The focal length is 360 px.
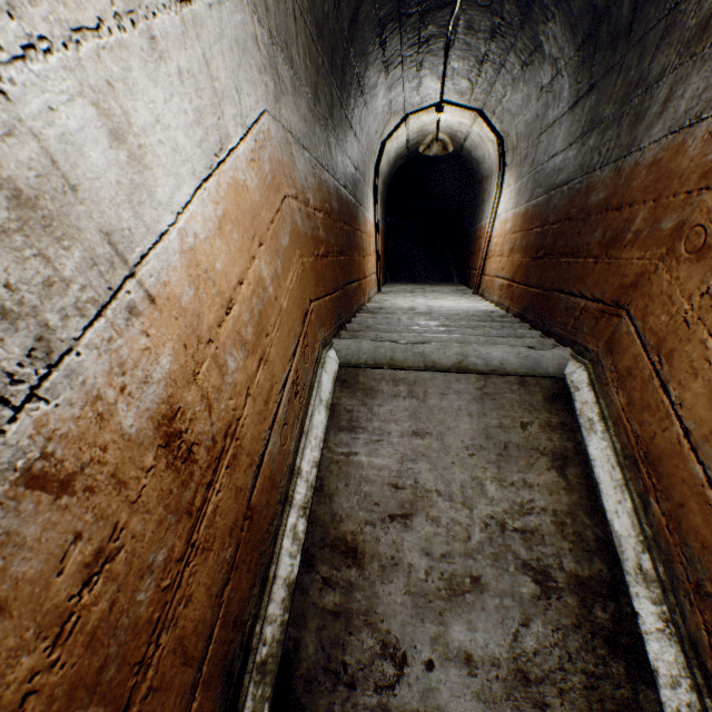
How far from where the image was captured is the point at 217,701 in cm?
120

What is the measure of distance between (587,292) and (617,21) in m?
1.47

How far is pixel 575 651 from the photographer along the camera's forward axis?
4.94ft

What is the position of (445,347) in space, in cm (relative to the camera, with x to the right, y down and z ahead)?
(65, -6, 258)

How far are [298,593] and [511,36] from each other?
13.2ft

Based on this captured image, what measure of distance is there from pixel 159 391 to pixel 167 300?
8.5 inches

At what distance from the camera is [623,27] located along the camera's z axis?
1.93 meters

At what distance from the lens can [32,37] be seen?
1.76 feet

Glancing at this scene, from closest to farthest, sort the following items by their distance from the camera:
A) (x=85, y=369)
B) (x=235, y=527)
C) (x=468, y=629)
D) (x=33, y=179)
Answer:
(x=33, y=179)
(x=85, y=369)
(x=235, y=527)
(x=468, y=629)

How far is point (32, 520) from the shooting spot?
1.87ft

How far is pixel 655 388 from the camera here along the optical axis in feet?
5.31

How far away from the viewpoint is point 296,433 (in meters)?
1.94

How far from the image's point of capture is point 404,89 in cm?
358

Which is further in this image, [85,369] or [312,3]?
[312,3]

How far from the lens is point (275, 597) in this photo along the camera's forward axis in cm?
162

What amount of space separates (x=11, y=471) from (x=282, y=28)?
181 cm

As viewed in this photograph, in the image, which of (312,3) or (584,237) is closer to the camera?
(312,3)

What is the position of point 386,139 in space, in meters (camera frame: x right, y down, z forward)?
(0.37, -2.65, 4.36)

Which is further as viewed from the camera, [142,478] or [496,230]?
[496,230]

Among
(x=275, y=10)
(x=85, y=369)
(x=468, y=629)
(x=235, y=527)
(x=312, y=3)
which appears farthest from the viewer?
(x=312, y=3)

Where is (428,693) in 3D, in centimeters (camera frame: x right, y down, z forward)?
(30, 139, 146)

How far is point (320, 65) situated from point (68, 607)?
2.55 m

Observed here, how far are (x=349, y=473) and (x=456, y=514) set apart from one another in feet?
2.03
